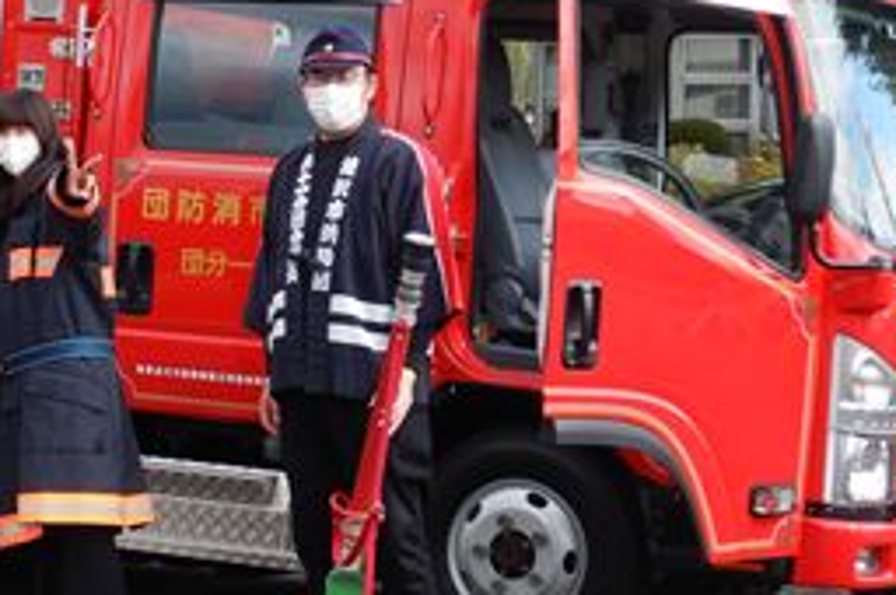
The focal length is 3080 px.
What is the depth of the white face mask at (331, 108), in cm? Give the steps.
Edge pixels: (305, 108), (368, 108)
Actual size ≈ 15.9 cm
Size in the image = 368 - 305 = 63 px
Depth = focal length × actual size / size in the image = 3080 × 15.9 / 63 = 777.3 cm
